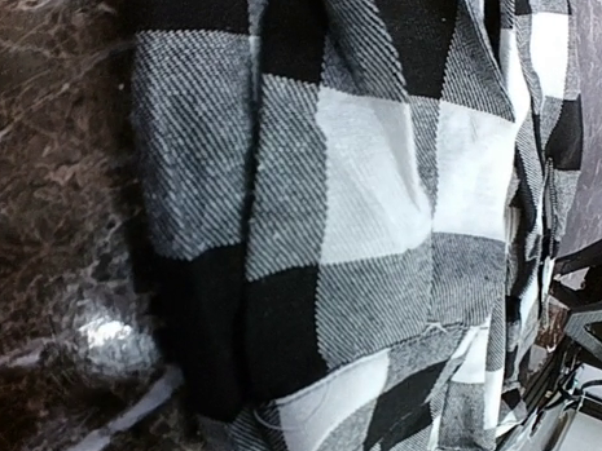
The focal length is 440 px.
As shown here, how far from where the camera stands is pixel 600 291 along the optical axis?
0.898ft

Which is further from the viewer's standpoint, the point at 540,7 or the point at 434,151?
the point at 540,7

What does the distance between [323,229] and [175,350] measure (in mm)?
42

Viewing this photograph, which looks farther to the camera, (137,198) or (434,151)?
(434,151)

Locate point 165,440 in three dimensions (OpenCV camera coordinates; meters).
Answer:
(-0.033, 0.051, 0.095)

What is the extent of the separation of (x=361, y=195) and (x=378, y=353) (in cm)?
4.5

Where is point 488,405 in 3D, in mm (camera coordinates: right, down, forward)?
(88, 83, 182)

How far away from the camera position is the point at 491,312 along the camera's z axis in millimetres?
167

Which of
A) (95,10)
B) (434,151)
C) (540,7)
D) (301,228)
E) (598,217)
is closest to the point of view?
(95,10)

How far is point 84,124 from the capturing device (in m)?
0.070

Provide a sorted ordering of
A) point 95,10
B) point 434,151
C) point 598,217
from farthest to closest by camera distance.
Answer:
1. point 598,217
2. point 434,151
3. point 95,10

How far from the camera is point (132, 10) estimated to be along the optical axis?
0.229 ft

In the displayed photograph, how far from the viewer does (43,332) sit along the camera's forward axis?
71mm

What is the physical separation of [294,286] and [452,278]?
61 millimetres

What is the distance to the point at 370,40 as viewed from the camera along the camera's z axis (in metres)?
0.082

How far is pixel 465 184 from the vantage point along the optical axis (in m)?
0.121

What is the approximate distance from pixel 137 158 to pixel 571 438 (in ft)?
2.989

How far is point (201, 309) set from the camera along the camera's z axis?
81 mm

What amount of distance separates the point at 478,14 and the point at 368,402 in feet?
0.358

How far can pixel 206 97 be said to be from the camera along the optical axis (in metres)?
0.071

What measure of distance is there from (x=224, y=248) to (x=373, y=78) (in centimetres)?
4.4

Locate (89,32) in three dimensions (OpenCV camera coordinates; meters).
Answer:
(-0.036, -0.034, 0.066)

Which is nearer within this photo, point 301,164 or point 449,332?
point 301,164
